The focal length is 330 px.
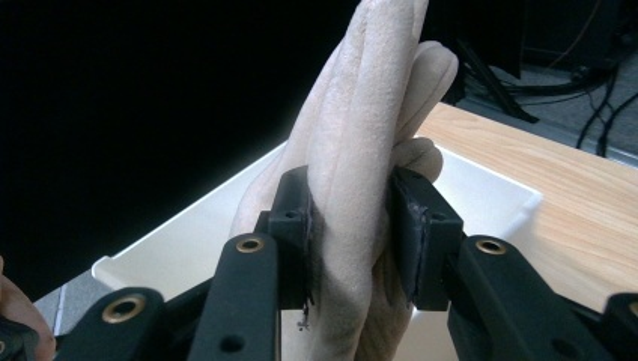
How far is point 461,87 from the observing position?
1.46 meters

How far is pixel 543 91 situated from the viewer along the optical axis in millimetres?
1336

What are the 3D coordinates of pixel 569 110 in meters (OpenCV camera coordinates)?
(0.973, -0.270, 1.258)

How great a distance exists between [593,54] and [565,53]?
0.305ft

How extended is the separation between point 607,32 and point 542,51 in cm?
20.2

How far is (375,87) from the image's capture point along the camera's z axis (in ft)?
0.26

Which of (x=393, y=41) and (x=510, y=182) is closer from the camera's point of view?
(x=393, y=41)

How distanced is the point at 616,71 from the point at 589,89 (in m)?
0.14

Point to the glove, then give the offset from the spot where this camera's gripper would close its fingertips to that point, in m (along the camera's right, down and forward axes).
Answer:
(354, 187), offset (0.000, -0.005, -0.031)

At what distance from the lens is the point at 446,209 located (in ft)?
0.25

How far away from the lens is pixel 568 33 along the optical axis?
3.909 feet

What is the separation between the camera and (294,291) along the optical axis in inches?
3.14

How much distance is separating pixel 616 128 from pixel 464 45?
1.982 feet

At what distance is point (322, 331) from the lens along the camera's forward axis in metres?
0.09

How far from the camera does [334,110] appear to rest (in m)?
0.09

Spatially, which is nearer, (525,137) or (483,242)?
(483,242)

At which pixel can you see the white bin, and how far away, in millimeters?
[482,193], 232 millimeters

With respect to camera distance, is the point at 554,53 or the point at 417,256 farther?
the point at 554,53

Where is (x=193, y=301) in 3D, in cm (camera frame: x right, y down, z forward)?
(-2.6, 2.5, 6.8)
